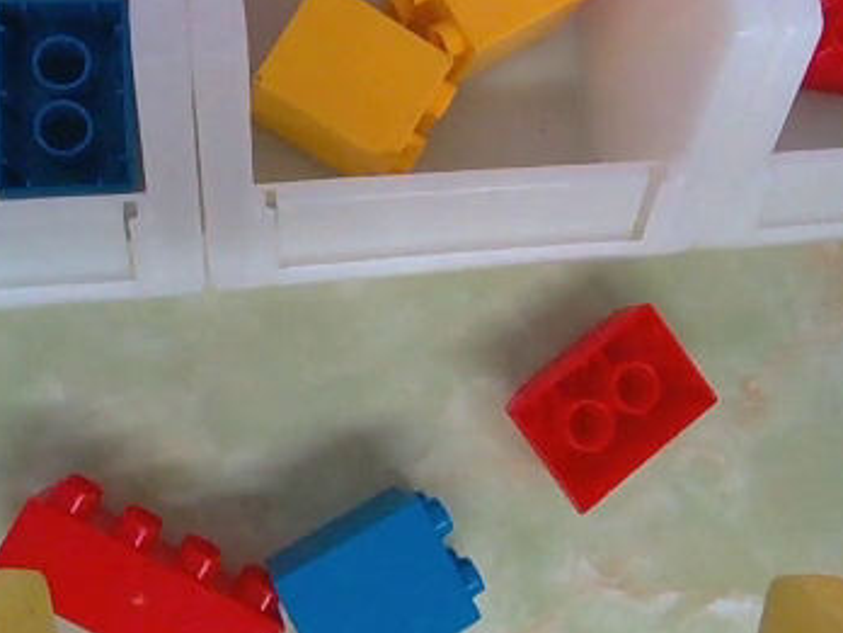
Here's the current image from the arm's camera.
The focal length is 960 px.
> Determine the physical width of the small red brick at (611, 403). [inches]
It's about 1.9 inches across.
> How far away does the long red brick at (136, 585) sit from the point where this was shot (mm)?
208 millimeters, roughly.
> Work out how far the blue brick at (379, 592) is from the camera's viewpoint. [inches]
Depth: 8.5 inches.
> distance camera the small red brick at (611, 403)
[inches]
Estimated at 9.6 inches.
